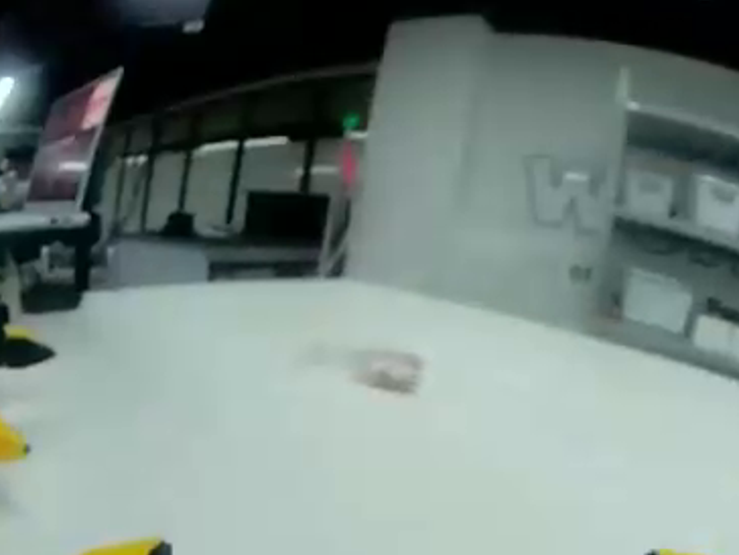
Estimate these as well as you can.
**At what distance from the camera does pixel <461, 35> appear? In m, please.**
2.694 m

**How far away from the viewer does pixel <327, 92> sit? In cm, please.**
387.4 cm

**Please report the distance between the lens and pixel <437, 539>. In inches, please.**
7.4 in

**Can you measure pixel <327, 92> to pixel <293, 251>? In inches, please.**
77.8 in

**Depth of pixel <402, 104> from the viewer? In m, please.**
2.877 m

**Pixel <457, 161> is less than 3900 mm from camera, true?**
yep

